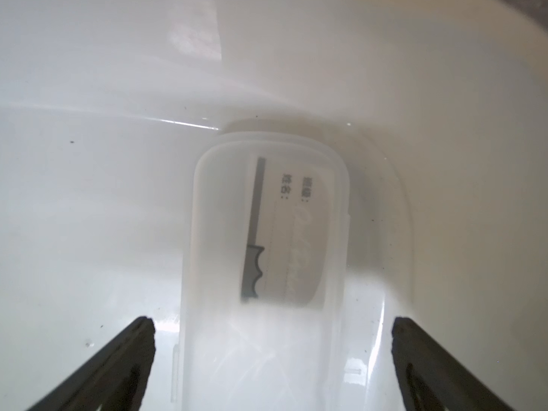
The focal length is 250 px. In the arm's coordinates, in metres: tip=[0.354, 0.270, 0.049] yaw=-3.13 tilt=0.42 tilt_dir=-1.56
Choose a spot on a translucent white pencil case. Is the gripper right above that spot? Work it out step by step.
Translucent white pencil case: pixel (264, 272)
Spot straight below the gripper: (266, 297)
Offset right in the picture ≈ -0.002 m
Offset up in the picture ≈ 0.011 m
Picture right, in the arm's axes = (cos(yaw), sin(yaw)) = (cos(-3.13), sin(-3.13)) = (-1.000, -0.012)
Picture up, in the arm's axes = (-sin(yaw), cos(yaw)) = (0.012, -1.000)
Move = offset right × picture right + offset up × picture up = -0.002 × (-1.000, -0.012) + 0.011 × (0.012, -1.000) = (0.002, -0.011) m
Goal = tip + move = (0.354, 0.270) + (0.002, -0.011) = (0.356, 0.259) m
Length of the move = √(0.002² + (-0.011)²) = 0.011 m
Lined up (within 0.02 m)? 0.011 < 0.02, so yes
